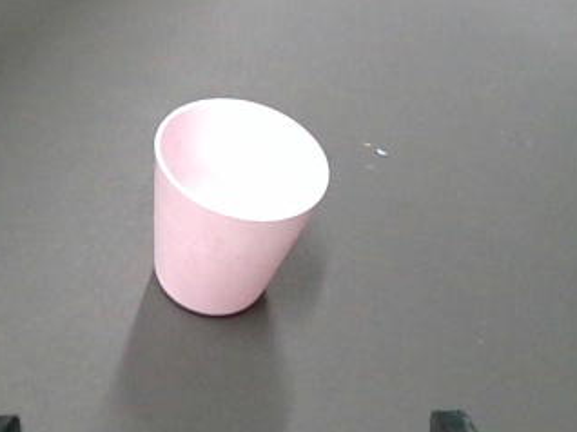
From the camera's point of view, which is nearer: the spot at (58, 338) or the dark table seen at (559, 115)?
The spot at (58, 338).
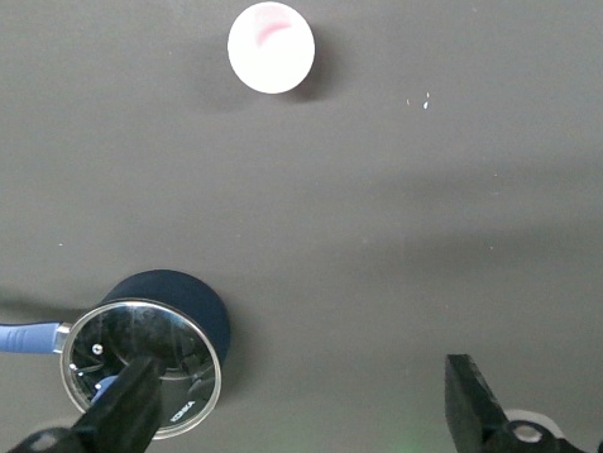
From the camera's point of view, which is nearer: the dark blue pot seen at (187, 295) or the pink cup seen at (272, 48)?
The pink cup.
